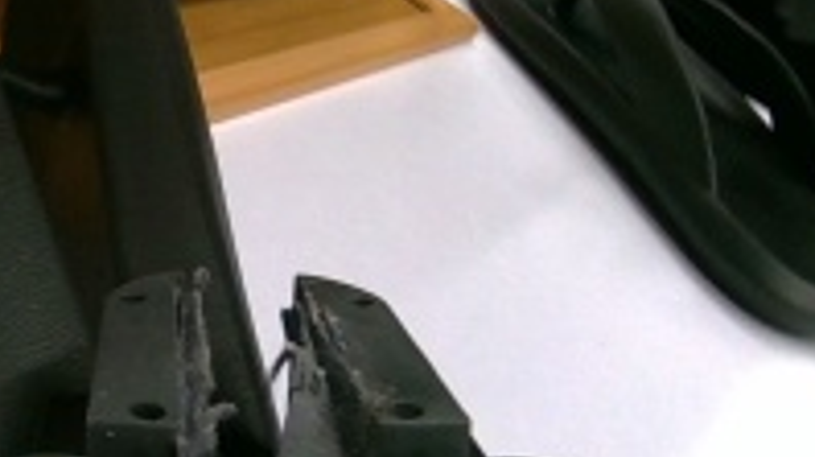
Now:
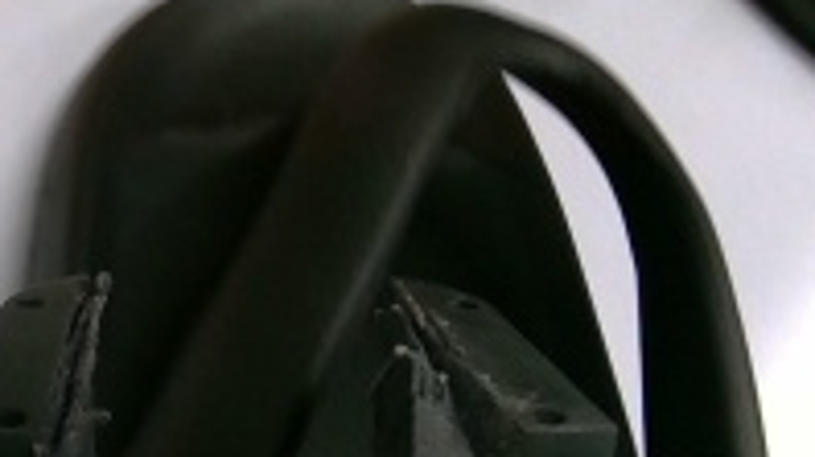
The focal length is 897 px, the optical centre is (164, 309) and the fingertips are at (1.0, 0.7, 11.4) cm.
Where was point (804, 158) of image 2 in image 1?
[697, 372]
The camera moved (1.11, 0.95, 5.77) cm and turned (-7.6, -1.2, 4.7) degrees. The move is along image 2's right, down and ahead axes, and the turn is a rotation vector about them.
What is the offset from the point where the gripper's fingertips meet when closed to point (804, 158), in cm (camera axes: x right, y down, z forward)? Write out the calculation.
In image 1: (697, 372)
Lens distortion: small
With the camera's turn undone = (697, 372) rotated by (7.6, 1.2, -4.7) degrees = (723, 208)
Parallax in x = 723 - 804 = -81 px
Pixels from centre = 723 - 164 = 559 px
Depth = (focal length * move right - pixels from centre * move ahead) / parallax = (897 * 1.11 - 559 * 5.77) / (-81) = (995.67 - 3225.43) / (-81) = -2229.76 / (-81) = 27.5 cm
Right of the camera: about 19.9 cm
Down from the camera: about -4.7 cm
From the fingertips = (right, down, depth) - fingertips = (19.9, -4.7, 27.5) - (1.0, 0.7, 11.4) = (18.9, -5.4, 16.1) cm
Between the fingers? no
